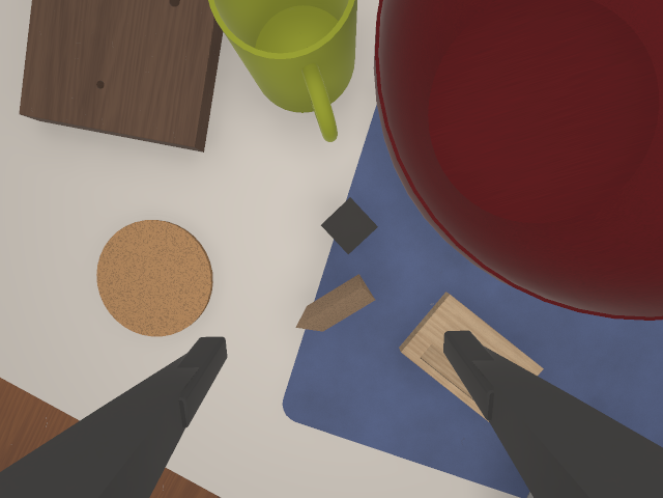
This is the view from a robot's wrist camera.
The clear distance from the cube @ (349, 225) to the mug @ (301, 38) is 38 millimeters.
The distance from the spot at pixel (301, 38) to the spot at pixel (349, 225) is 147 millimeters.
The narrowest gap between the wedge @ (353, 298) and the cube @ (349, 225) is 20 millimeters.
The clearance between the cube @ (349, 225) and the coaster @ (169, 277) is 97 millimeters.
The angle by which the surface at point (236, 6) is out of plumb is 0°.
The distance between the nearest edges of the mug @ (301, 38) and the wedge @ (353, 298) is 95 millimeters.
